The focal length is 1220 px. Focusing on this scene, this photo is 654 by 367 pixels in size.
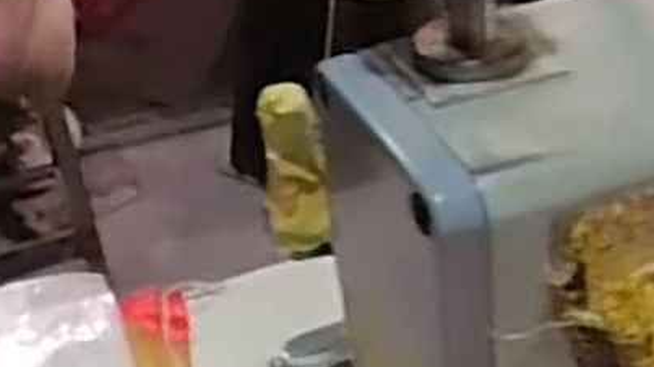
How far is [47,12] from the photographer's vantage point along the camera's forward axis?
58.60 inches

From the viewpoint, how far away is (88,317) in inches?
23.19

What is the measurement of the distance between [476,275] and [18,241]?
5.856 ft

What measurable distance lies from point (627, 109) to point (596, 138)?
0.65 inches

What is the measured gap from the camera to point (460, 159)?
26.9 centimetres

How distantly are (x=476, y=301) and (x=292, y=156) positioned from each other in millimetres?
103

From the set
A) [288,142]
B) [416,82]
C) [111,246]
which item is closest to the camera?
[416,82]

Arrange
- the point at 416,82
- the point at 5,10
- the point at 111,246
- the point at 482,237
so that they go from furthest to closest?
1. the point at 111,246
2. the point at 5,10
3. the point at 416,82
4. the point at 482,237

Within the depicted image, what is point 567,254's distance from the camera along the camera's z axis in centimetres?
27.1

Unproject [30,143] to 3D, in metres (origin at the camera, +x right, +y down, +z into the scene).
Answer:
(-0.499, -0.067, 2.028)

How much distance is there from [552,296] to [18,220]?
1.772 metres

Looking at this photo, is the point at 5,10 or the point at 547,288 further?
the point at 5,10

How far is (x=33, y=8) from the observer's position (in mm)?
1487

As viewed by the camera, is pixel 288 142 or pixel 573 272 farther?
pixel 288 142

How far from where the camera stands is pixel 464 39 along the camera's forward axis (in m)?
0.294

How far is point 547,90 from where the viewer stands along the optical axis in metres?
0.291

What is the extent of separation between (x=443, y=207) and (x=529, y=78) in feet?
0.161

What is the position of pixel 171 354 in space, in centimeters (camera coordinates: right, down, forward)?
(-7.6, 8.3, 59.0)

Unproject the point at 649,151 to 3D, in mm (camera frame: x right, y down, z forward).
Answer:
(72, -7, 271)

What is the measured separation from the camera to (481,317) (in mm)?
275

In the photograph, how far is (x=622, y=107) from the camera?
0.286m

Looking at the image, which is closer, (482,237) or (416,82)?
(482,237)
